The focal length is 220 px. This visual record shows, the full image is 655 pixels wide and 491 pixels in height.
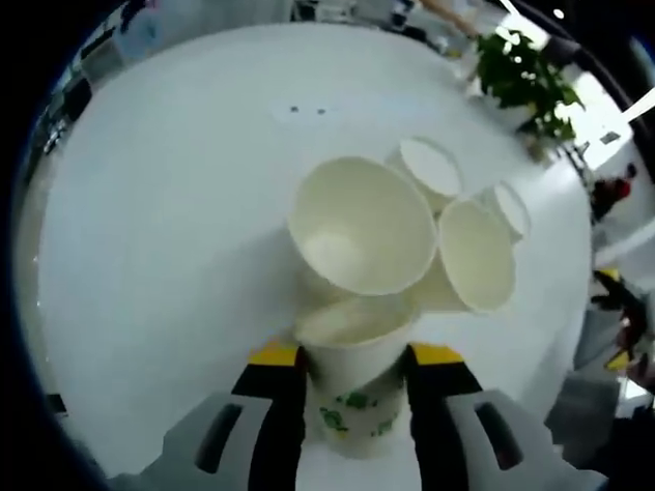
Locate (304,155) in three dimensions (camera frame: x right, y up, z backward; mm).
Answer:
(-25, 92, -215)

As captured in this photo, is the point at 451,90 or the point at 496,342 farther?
the point at 451,90

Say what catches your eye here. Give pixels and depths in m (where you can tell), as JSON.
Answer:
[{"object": "green plant", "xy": [521, 76]}, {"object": "big cup", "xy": [361, 231]}, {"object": "white table", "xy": [163, 226], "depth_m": 0.161}, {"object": "paper cup", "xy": [353, 396], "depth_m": 0.084}]

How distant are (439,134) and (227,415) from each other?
1.297ft

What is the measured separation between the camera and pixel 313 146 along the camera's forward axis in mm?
222

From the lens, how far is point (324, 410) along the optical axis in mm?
93

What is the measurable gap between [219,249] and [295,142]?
0.14 metres

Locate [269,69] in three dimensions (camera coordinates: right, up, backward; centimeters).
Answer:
(-10.8, 30.0, -28.1)

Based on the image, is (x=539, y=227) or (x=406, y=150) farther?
(x=539, y=227)

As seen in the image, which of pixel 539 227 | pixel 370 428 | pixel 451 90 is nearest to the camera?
pixel 370 428

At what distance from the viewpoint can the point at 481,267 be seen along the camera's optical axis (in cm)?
11.1

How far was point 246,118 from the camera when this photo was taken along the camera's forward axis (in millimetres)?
224

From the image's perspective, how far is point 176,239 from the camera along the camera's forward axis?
16.0cm

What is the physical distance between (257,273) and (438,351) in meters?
0.14

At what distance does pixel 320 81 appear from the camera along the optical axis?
284 millimetres

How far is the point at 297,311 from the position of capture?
0.16 metres

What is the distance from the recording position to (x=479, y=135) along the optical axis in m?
0.34

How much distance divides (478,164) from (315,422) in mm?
406
